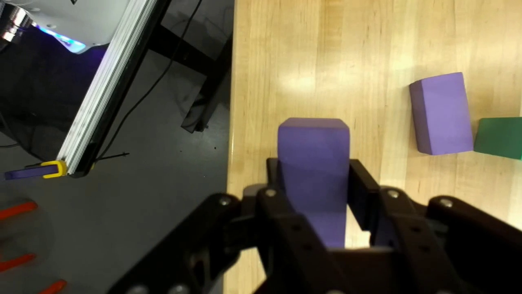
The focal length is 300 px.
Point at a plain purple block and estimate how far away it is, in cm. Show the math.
Pixel: (437, 92)
Endpoints: (435, 76), (446, 153)
Apparent span = √((446 − 435)² + (153 − 76)²) = 78 px
Actual span ≈ 7.6 cm
Distance from the camera = focal length × actual span ÷ apparent span = 300 × 7.6 ÷ 78 = 29.2 cm
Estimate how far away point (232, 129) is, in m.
0.365
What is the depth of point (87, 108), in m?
0.498
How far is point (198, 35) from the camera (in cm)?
136.7
